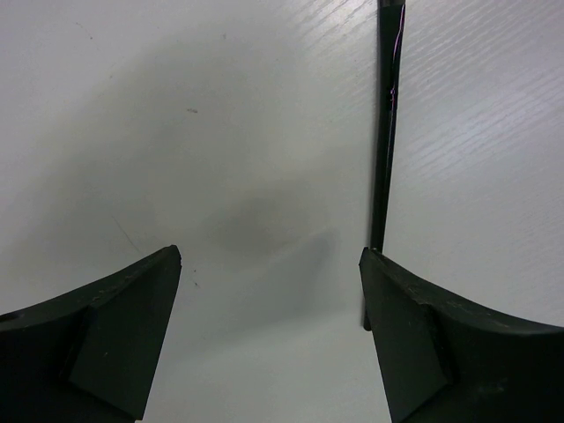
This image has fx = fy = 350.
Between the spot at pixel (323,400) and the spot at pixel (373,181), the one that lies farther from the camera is the spot at pixel (323,400).
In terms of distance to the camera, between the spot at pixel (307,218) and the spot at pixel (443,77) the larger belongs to the spot at pixel (307,218).
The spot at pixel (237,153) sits 0.160 m from the camera.
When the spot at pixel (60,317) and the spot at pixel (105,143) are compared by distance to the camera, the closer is the spot at pixel (60,317).
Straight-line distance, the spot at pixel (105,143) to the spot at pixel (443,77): 0.153 m.
